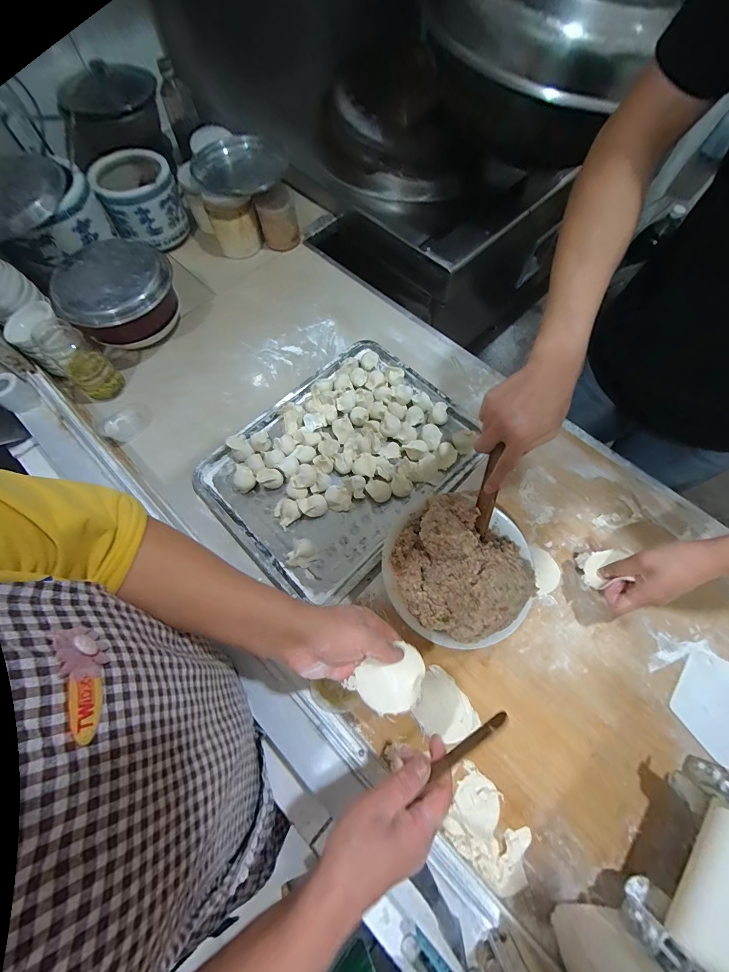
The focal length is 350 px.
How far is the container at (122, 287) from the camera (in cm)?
65.6
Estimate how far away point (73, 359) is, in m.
0.579
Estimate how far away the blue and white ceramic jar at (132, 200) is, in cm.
73.9
